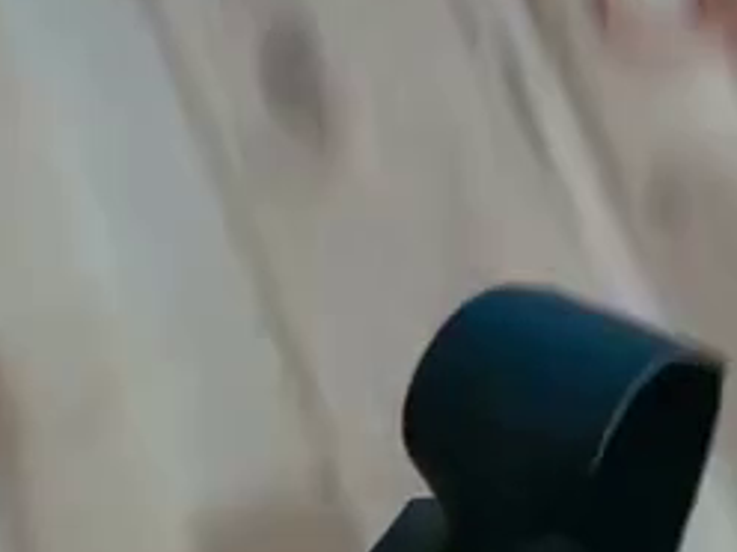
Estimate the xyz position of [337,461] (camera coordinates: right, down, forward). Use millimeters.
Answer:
(-8, 47, 242)

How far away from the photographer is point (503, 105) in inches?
10.32

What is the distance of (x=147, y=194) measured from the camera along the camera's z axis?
0.259 meters

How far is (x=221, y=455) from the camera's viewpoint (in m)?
0.243

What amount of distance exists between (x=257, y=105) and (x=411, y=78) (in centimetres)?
4.2

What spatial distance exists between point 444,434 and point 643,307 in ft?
0.524

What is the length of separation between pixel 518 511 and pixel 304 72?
19.0 cm

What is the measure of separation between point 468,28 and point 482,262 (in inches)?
2.55

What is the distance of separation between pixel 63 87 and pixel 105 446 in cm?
9.7

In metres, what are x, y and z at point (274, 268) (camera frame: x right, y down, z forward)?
(-0.024, -0.001, 0.253)

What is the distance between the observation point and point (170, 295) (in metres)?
0.252

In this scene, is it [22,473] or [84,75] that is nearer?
[22,473]

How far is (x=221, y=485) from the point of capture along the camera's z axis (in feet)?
0.791

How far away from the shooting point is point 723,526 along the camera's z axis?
236mm

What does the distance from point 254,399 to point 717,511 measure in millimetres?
121

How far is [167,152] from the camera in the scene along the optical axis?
26.1cm

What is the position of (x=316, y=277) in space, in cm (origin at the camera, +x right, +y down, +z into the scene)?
(-1.3, 0.1, 25.3)

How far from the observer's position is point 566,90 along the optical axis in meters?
0.263

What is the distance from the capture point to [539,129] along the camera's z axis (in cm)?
26.0
